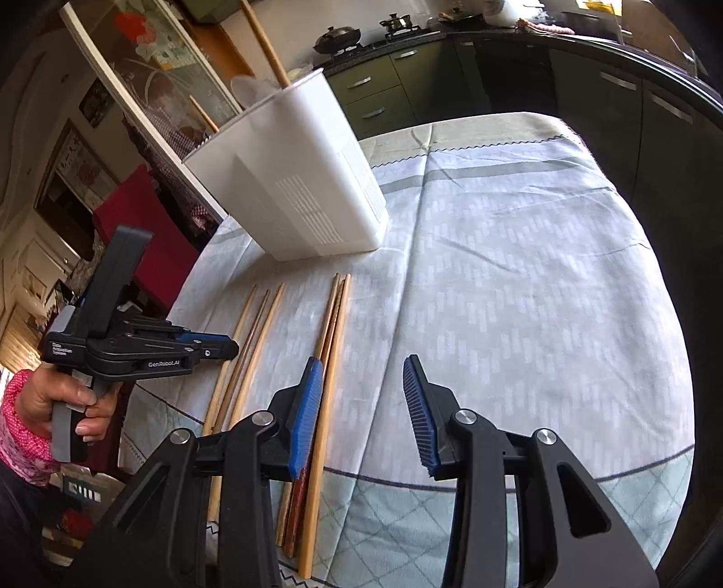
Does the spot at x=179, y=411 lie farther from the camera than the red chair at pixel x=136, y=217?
no
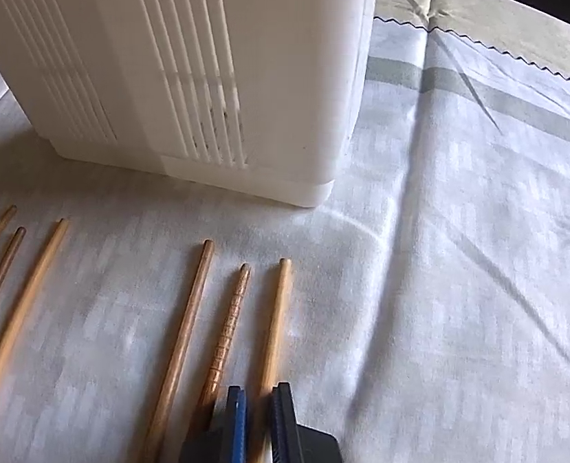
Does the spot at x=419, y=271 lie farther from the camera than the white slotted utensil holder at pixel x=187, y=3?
yes
